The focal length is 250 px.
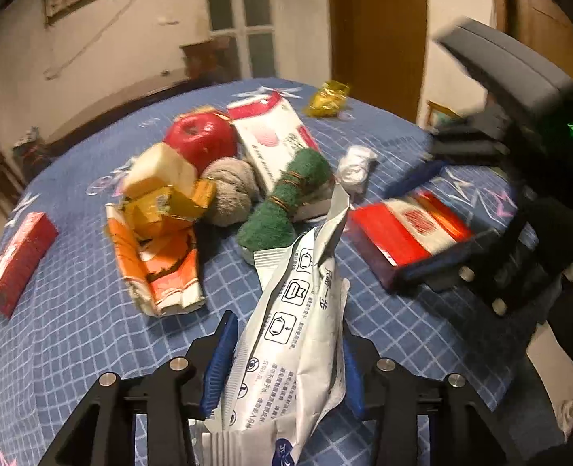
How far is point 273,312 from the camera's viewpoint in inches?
3.77

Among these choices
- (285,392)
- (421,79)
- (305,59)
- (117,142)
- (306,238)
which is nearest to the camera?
(285,392)

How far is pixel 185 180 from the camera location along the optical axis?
15.7cm

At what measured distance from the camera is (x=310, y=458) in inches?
3.31

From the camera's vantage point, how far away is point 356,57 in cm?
166.6

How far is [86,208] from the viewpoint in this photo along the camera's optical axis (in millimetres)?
224

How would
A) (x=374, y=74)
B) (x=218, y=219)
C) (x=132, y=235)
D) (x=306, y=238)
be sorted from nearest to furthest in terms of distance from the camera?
(x=306, y=238) < (x=132, y=235) < (x=218, y=219) < (x=374, y=74)

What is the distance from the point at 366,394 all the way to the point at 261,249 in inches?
4.24

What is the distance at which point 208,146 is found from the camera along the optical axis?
199 mm

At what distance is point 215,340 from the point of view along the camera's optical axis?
8.5cm

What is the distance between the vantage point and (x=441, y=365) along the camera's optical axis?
0.110 m

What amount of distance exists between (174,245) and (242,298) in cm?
5.8

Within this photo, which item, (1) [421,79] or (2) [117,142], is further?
(1) [421,79]

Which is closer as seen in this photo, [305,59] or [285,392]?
[285,392]

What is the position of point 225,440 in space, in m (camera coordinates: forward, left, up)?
(0.060, 0.021, -0.069)

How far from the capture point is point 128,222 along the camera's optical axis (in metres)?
0.144

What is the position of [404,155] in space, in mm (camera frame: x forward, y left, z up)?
(256, -137, 93)

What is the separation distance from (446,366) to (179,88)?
111.4 cm

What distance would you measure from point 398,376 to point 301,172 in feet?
0.470

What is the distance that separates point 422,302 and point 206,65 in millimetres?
2182

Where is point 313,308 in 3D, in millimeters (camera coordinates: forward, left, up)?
(94, -11, -30)

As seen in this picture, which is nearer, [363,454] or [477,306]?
[363,454]

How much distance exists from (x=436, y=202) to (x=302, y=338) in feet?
0.512
